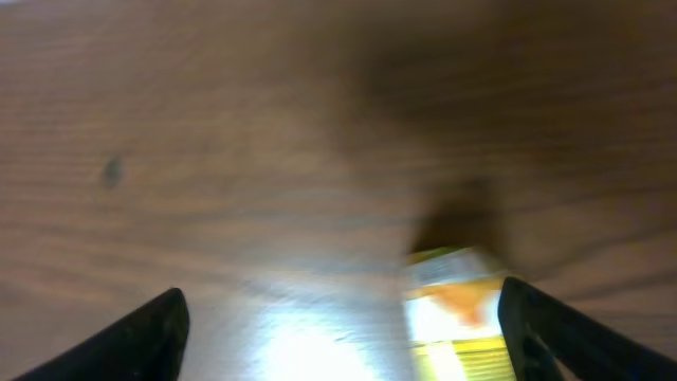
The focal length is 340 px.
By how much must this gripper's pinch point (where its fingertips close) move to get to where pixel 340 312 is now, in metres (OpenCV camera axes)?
(0.003, 0.035, 0.100)

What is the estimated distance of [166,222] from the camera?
0.675ft

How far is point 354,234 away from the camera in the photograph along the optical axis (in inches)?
7.56

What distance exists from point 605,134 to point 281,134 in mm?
170

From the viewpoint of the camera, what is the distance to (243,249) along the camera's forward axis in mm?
200

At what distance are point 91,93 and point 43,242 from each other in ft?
0.33

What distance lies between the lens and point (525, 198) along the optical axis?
18.0 cm

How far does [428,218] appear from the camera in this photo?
18.7cm

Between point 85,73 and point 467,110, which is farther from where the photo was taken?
point 85,73

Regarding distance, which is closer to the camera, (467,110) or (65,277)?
(467,110)

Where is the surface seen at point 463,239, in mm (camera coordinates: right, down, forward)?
(69, 27, 185)

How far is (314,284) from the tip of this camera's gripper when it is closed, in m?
0.10

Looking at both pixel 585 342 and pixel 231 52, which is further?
pixel 231 52

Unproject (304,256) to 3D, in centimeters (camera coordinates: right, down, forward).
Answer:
(-1.8, 3.8, 19.6)

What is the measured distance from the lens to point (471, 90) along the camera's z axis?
18.2 cm

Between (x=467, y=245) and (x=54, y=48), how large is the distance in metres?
0.27

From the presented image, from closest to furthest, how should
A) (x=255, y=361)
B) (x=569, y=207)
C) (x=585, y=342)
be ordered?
(x=585, y=342) → (x=569, y=207) → (x=255, y=361)

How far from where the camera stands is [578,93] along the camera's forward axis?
0.575ft

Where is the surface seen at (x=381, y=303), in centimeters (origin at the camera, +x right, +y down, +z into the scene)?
(2.6, 6.4, 19.1)

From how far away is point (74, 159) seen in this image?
0.697 feet

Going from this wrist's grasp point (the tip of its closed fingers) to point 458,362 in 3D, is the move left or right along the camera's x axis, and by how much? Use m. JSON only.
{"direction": "right", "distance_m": 0.047}

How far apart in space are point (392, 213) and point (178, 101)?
0.14 m

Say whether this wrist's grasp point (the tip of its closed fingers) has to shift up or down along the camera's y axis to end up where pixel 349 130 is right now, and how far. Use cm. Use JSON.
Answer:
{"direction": "up", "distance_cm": 6.7}

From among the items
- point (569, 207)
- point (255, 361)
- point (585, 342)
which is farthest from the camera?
point (255, 361)

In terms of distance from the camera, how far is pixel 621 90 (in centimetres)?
17.3

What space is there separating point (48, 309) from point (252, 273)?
0.14m

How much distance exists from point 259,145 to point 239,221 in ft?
0.15
